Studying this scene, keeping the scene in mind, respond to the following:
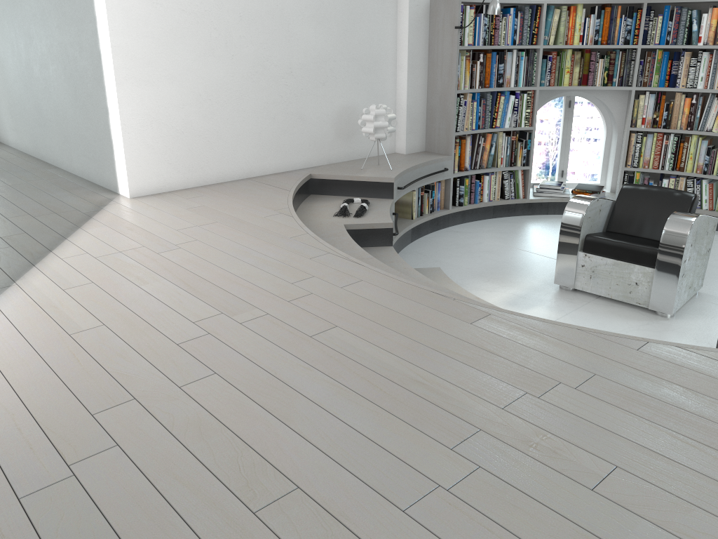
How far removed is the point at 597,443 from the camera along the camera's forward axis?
170cm

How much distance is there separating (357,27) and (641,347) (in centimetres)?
392

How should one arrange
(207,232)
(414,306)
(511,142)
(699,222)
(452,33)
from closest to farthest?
(414,306)
(207,232)
(699,222)
(452,33)
(511,142)

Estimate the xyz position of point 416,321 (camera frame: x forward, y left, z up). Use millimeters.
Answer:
(2421, -223, -276)

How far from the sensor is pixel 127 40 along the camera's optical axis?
4.03m

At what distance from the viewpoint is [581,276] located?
14.4ft

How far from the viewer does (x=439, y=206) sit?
5.95m

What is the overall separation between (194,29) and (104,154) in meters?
1.10

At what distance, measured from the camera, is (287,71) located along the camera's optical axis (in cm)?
491

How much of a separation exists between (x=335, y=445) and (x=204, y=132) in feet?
11.0

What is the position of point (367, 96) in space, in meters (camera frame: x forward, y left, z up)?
(5.53, -0.07, 1.37)

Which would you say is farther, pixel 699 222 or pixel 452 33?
pixel 452 33

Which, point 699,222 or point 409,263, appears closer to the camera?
point 699,222

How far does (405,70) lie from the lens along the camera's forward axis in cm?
562

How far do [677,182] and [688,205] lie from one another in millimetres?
1949

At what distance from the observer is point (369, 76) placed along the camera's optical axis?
18.0ft

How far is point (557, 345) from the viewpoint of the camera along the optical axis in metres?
2.23

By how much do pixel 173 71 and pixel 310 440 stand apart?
332cm

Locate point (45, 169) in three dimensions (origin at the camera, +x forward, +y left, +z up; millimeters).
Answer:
(5235, 2637, 685)

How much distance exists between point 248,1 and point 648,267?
3346mm

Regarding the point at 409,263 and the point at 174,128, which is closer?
the point at 174,128

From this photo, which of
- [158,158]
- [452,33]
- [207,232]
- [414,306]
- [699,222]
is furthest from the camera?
[452,33]

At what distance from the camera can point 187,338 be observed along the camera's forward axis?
7.52 feet
